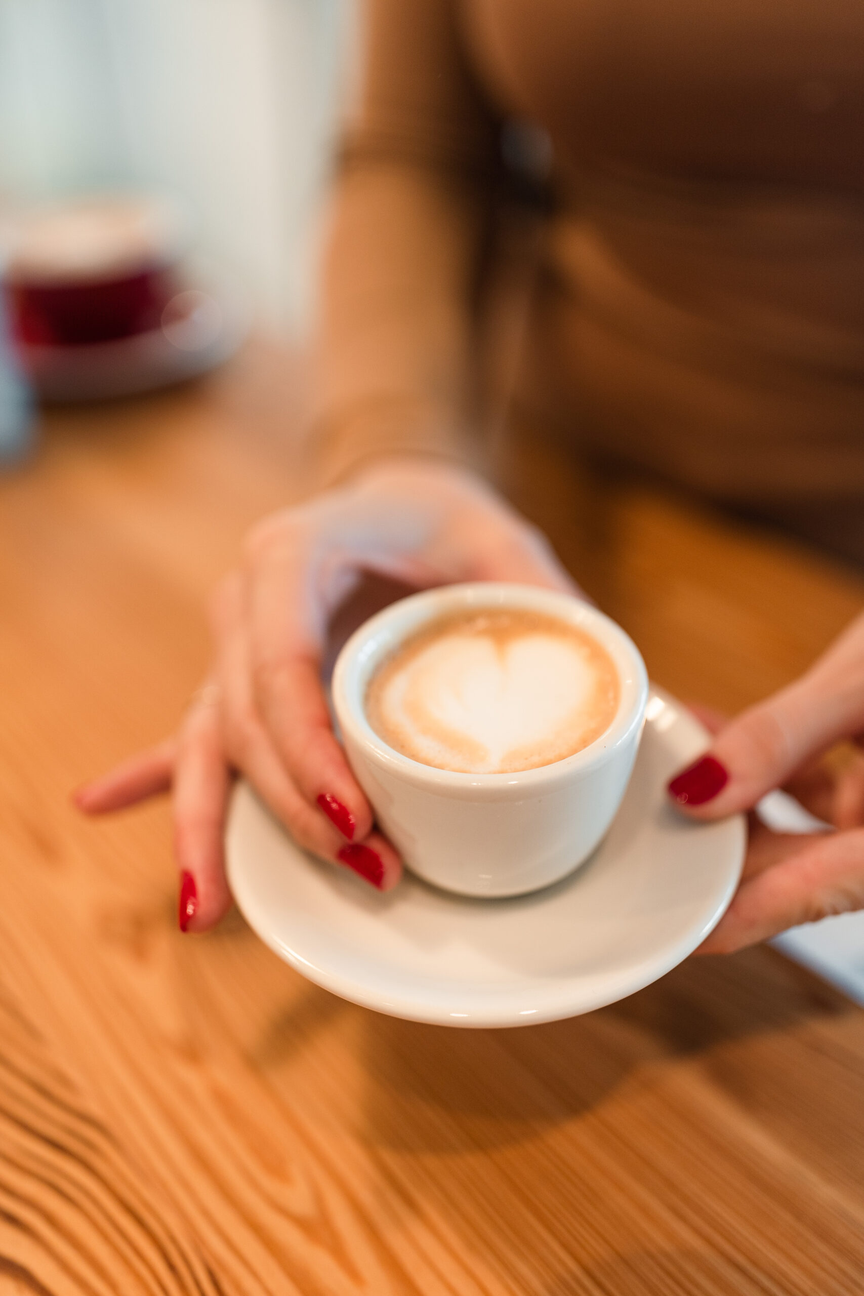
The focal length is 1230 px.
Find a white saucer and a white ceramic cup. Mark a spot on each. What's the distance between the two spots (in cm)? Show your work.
White saucer: at (503, 937), depth ~ 30.6 cm
White ceramic cup: at (491, 805), depth ~ 29.0 cm
Offset in the image plane ~ 3.5 cm
Depth offset = 30.6 - 29.0 = 1.6 cm
Distance = sqrt(offset in the image plane**2 + depth offset**2) = sqrt(3.5**2 + 1.6**2) = 3.8 cm
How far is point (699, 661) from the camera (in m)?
0.441
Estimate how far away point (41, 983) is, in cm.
34.2
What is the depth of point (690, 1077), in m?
0.310
